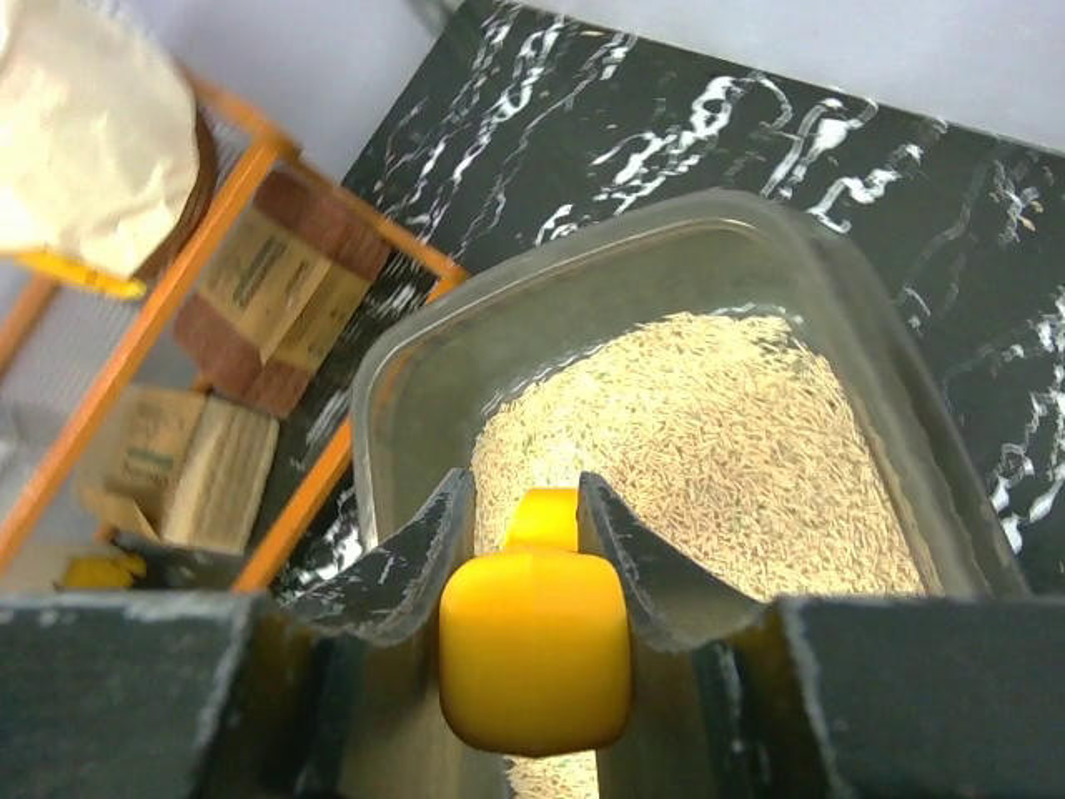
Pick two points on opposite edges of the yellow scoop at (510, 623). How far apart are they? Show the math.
Actual size ≈ 2.2 cm
Edges: (440, 623), (626, 623)
Apparent size = 626 - 440 = 186 px
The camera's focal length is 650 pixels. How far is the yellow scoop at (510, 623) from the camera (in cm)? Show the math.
Distance from the camera = focal length × actual size / apparent size = 650 × 2.2 / 186 = 7.7 cm
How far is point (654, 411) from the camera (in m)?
0.348
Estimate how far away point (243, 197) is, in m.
0.342
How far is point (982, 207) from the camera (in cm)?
32.0
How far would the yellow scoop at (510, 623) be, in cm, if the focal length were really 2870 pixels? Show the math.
Distance from the camera = focal length × actual size / apparent size = 2870 × 2.2 / 186 = 33.9 cm
